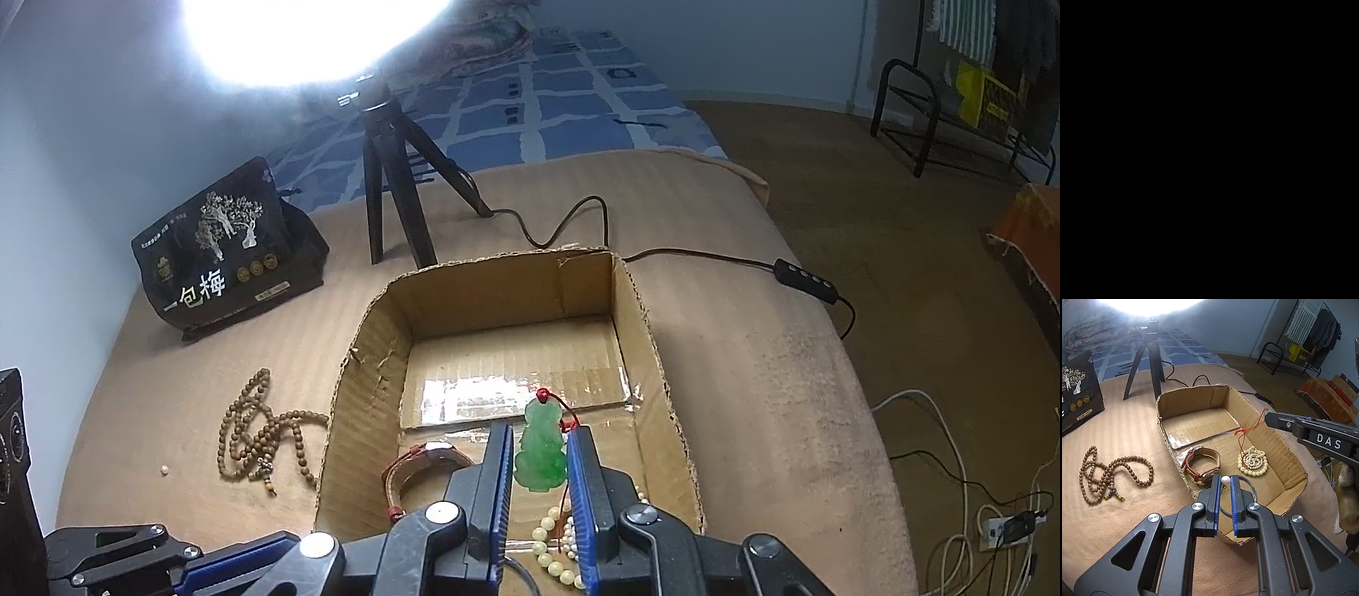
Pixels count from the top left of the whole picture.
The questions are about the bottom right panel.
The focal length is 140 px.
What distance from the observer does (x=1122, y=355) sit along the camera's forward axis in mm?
480

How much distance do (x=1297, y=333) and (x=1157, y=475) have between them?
2093 mm

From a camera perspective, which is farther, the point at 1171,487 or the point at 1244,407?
the point at 1244,407

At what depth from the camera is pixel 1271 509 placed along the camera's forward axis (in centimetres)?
18.7

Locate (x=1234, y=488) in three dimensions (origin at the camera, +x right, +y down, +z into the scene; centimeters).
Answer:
(1.7, 3.1, 10.0)

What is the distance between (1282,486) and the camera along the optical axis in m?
0.236

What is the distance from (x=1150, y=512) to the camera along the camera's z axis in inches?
6.99

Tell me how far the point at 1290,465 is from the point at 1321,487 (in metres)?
0.153

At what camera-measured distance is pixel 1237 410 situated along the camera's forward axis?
29.8 centimetres

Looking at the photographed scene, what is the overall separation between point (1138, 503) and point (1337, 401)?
64.05 inches

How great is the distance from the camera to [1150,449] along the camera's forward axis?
237 mm

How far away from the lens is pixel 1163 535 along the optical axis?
0.066 m

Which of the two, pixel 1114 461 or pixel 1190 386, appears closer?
pixel 1114 461

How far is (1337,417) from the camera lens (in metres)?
0.955

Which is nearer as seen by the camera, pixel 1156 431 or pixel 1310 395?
pixel 1156 431

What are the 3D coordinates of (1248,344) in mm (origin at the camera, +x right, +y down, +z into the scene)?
(502, -1452, 1545)

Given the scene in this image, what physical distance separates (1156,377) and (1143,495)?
228mm
